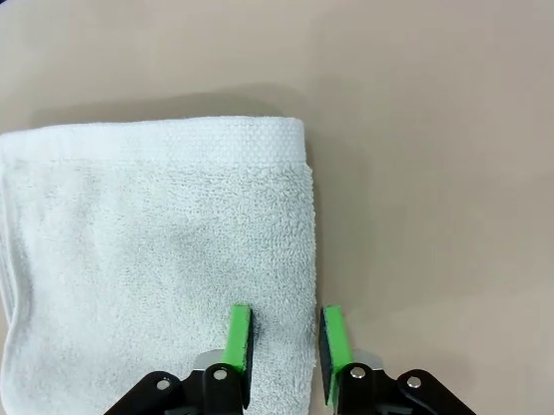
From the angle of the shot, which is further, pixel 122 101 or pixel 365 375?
pixel 122 101

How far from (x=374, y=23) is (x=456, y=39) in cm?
3.8

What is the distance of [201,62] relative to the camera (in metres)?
0.156

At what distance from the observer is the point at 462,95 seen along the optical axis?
141mm

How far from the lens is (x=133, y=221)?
0.140 metres

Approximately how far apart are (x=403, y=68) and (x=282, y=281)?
0.341ft

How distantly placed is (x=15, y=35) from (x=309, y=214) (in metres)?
0.214

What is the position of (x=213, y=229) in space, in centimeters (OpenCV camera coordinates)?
(-2.4, 0.8, 13.5)

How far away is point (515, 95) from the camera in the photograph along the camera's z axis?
13.6cm

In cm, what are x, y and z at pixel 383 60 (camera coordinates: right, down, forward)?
(4.6, -6.4, 14.4)

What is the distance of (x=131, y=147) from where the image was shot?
135 mm

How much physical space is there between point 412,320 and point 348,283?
38mm

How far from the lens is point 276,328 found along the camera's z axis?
142 millimetres

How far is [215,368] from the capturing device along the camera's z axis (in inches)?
3.89

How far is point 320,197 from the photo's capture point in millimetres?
158

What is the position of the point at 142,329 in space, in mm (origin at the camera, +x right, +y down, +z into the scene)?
(-61, 55, 149)

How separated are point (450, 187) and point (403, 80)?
5.1 cm

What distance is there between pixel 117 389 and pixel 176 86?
0.481ft

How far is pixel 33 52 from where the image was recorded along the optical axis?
0.549 ft

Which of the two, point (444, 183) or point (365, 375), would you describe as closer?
point (365, 375)
